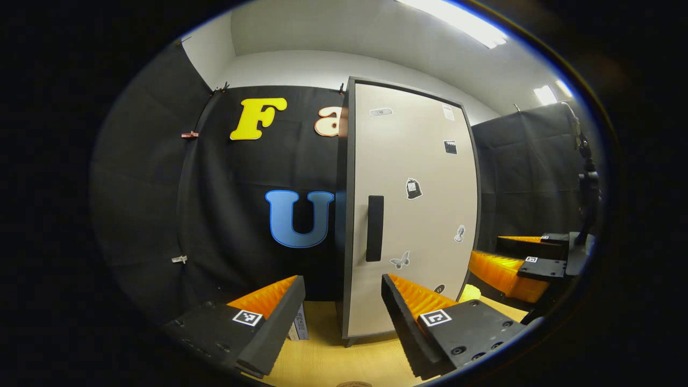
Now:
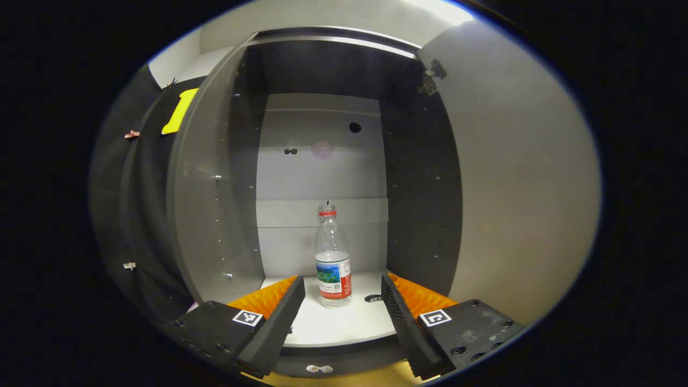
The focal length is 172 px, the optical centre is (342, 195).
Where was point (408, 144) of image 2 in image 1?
hidden
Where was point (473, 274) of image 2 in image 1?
[473, 248]
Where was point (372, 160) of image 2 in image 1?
hidden
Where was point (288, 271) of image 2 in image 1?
hidden
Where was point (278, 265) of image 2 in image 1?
hidden
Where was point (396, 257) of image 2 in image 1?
hidden
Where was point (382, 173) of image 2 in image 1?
hidden
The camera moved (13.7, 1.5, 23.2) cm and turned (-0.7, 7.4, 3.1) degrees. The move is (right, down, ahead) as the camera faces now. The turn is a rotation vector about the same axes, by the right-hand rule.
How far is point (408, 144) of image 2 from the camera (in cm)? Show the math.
In image 1: hidden, so can't triangulate
Depth by eye ≈ 34.7 cm
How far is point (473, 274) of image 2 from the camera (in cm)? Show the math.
In image 1: (473, 248)
Lens distortion: too large to triangulate
Depth by eye ≈ 16.6 cm
